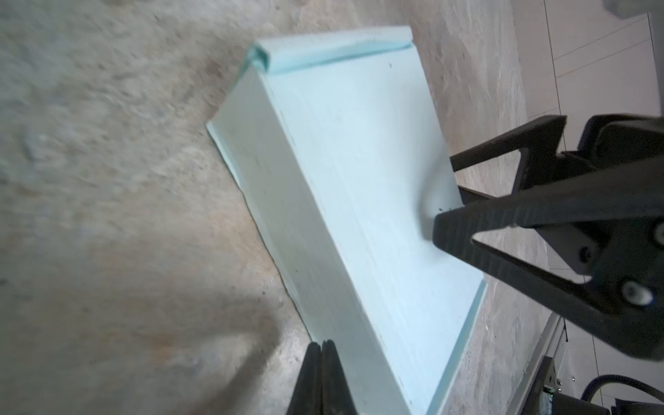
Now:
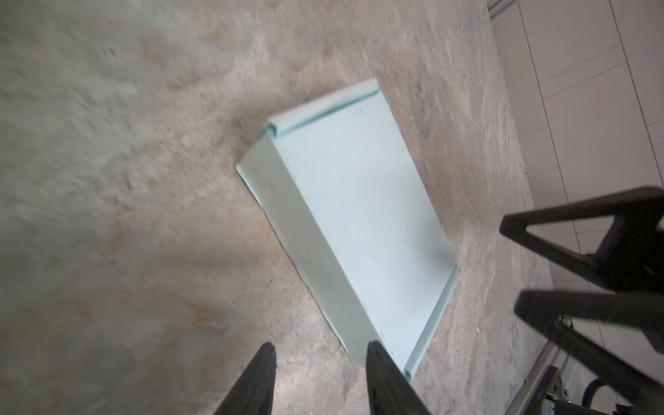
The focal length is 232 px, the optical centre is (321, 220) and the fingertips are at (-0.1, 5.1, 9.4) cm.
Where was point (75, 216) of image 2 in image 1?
out of view
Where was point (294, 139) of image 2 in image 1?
[297, 82]
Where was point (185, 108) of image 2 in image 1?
[130, 36]
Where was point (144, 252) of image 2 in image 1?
[61, 263]
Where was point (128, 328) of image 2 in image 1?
[34, 384]
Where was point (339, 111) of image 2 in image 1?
[361, 59]
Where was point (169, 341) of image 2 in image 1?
[109, 395]
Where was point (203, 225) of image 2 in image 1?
[162, 218]
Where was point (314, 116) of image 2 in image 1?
[328, 58]
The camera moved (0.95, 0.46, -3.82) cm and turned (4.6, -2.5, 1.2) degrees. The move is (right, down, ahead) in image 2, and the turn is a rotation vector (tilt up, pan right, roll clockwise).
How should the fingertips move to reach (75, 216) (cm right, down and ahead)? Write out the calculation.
Match in image 1: out of view, so can't triangulate
Estimated depth: about 9.6 cm
Right of the camera = (x - centre x) * depth / focal length = (75 - 321) * 9.6 / 232 = -10.2 cm
Down from the camera = (y - centre y) * depth / focal length = (216 - 220) * 9.6 / 232 = -0.2 cm
Offset = (right, down, depth) - fingertips = (-10.2, -0.2, 9.6) - (-0.1, 5.1, 9.4) = (-10.1, -5.3, 0.2) cm
Would closing now pinch that exact spot? no
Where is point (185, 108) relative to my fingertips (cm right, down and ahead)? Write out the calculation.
Match in image 1: (130, 36)
Lens distortion: small
Without the rotation = (130, 36) rotated by (-4.6, 2.5, -1.2) degrees = (153, 73)
Shift in y = 73 - 108 = -35 px
Pixels from centre = 73 - 220 = -147 px
Depth = (focal length * move down - pixels from centre * move ahead) / shift = (232 * 0.46 - (-147) * (-3.82)) / (-35) = (106.72 - 561.54) / (-35) = -454.82 / (-35) = 13.0 cm
Right of the camera: about -7.6 cm
Down from the camera: about -5.9 cm
Offset = (right, down, depth) - fingertips = (-7.6, -5.9, 13.0) - (-0.1, 5.1, 9.4) = (-7.5, -11.0, 3.6) cm
Would closing now pinch that exact spot? no
